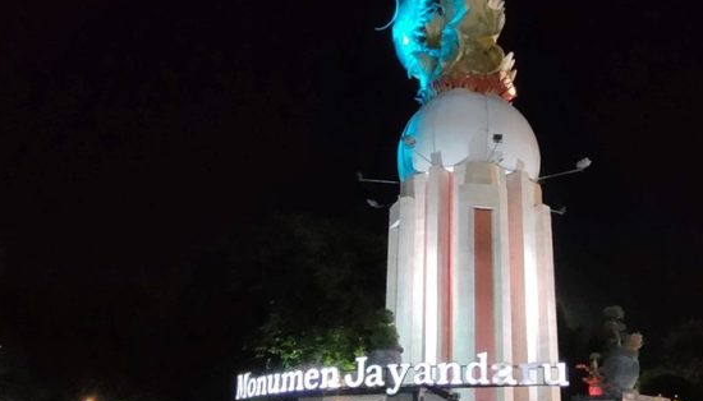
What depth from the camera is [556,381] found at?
20.4 metres

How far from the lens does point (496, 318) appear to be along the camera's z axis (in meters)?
27.2

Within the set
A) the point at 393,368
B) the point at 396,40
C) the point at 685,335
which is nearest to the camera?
the point at 393,368

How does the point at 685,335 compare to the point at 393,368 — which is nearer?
the point at 393,368

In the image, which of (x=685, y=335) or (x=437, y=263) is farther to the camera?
(x=685, y=335)

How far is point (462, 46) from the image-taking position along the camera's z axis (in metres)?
32.0

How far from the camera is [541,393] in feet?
88.3

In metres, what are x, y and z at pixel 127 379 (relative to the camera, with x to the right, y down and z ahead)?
(-12.15, 9.90, 41.38)

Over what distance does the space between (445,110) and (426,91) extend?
94.6 inches

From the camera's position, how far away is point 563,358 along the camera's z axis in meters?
42.7

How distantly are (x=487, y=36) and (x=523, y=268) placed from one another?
425 inches

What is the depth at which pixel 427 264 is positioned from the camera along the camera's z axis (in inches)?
1126

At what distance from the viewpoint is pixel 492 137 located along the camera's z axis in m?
29.9

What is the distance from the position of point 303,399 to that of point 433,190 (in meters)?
11.3

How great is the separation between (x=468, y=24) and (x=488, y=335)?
14.0 m

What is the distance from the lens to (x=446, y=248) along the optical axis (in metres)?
28.4

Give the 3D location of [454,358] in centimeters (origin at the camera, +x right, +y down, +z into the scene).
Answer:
(387, 584, 2642)

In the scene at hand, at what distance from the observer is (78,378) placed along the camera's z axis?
4211 cm

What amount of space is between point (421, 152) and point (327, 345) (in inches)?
357

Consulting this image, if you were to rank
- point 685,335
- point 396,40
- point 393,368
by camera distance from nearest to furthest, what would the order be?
point 393,368, point 396,40, point 685,335

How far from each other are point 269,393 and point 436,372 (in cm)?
534

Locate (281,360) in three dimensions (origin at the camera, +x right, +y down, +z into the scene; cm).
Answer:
(-267, 641, 2933)

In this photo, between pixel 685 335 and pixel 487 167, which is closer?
pixel 487 167
